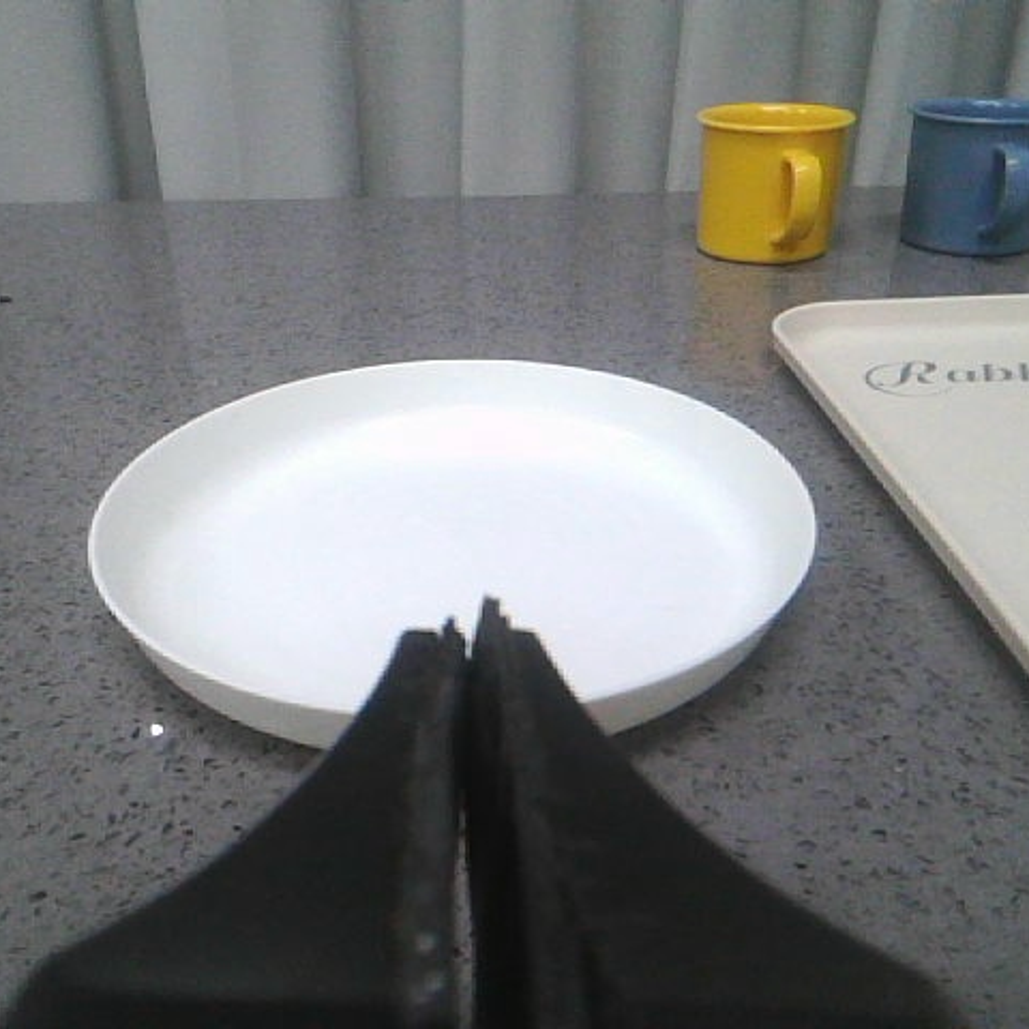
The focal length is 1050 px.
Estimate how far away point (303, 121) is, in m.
0.685
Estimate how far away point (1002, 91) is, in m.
0.698
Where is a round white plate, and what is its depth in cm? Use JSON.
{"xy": [326, 515], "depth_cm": 31.1}
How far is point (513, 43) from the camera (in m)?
0.670
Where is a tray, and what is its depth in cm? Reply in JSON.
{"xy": [1002, 412], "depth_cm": 35.7}
